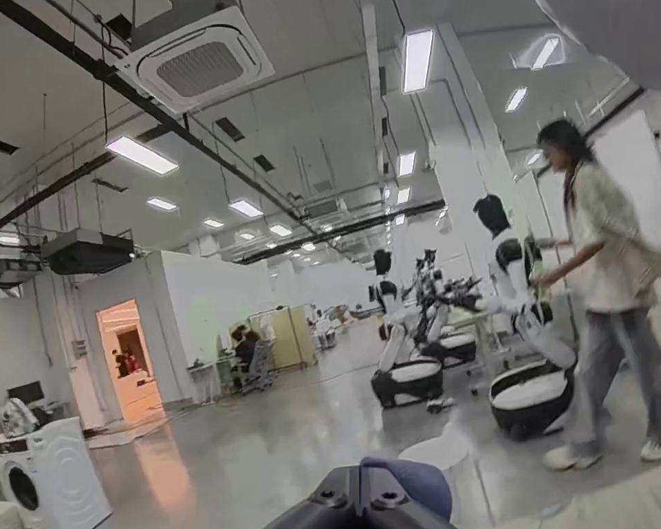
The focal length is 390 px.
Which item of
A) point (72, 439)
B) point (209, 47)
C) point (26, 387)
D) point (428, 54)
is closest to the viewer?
point (72, 439)

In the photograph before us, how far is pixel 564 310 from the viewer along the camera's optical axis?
3.828 meters

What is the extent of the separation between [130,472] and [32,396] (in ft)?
13.010

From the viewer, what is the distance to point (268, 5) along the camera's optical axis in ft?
15.436

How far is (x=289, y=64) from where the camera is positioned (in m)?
6.250

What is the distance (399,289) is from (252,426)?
8.485 feet

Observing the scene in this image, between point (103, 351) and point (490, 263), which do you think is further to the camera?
point (103, 351)

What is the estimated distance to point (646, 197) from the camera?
2.003m

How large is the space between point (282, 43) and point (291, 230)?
176.18 inches

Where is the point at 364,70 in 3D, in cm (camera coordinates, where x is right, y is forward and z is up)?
(59.4, 679.3, 364.0)

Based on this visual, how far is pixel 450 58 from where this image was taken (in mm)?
5976

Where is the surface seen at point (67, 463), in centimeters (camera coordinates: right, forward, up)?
(-195.5, 219.5, -138.1)

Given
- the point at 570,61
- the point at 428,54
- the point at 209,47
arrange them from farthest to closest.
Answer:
1. the point at 570,61
2. the point at 428,54
3. the point at 209,47

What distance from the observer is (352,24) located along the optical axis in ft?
18.134

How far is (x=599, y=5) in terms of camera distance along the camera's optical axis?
0.710 meters

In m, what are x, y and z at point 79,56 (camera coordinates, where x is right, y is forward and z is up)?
(-2.084, 2.568, 1.774)

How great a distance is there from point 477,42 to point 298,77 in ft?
11.085

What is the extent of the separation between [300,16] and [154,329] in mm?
6138

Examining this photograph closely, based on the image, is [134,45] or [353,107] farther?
[353,107]

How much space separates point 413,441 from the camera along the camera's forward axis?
2.762 meters

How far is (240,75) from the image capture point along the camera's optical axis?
10.485 feet

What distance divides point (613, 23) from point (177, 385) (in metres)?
7.967

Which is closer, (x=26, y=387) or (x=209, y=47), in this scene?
(x=209, y=47)
